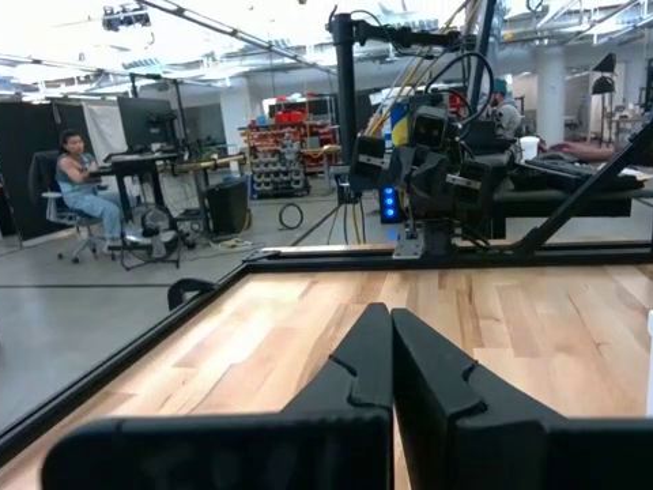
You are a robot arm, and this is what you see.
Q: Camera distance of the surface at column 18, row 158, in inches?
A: 175.5 in.
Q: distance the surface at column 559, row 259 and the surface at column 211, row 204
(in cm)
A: 427.2 cm.
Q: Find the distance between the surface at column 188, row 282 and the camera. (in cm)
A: 74.4 cm.
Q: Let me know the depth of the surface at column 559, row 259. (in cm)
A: 60.0 cm.
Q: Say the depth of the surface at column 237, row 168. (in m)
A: 5.176 m.
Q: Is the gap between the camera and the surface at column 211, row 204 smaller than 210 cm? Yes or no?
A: No.
